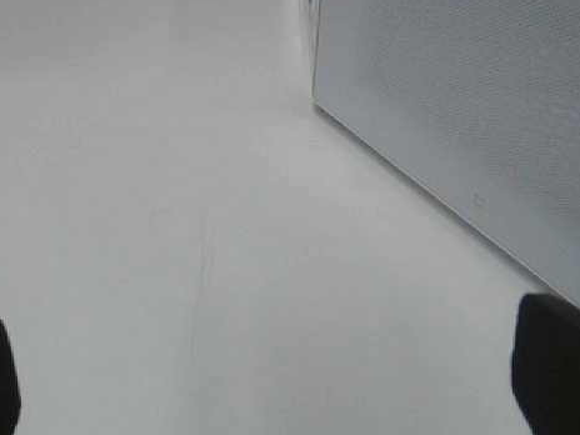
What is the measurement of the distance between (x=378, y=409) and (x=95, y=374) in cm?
17.5

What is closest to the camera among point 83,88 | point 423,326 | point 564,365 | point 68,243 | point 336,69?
point 564,365

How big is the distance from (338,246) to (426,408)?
0.421ft

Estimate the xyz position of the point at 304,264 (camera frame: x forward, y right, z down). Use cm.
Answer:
(44.3, 1.0, 3.4)

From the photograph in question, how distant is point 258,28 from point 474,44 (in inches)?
12.05

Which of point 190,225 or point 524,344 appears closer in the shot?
point 524,344

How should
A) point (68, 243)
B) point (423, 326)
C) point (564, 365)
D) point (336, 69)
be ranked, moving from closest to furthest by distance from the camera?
1. point (564, 365)
2. point (423, 326)
3. point (68, 243)
4. point (336, 69)

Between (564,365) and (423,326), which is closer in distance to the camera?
(564,365)

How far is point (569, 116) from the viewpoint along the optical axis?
0.349 metres

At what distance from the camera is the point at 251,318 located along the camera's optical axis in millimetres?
414

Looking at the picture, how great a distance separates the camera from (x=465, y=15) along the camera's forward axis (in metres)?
0.370

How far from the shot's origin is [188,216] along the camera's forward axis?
46.8 centimetres

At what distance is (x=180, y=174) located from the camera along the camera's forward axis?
19.55 inches

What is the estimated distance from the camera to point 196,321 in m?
0.411

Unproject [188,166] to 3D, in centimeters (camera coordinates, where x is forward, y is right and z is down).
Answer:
(50.2, -8.4, -4.2)

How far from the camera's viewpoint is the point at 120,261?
440 millimetres

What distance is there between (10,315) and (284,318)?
0.183 m

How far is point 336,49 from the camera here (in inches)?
18.93

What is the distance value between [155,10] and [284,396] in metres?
0.446

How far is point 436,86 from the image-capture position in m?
0.417

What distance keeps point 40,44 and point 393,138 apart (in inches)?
14.49

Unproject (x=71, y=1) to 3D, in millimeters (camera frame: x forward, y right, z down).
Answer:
(653, -235, -232)

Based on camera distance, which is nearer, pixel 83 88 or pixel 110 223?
pixel 110 223
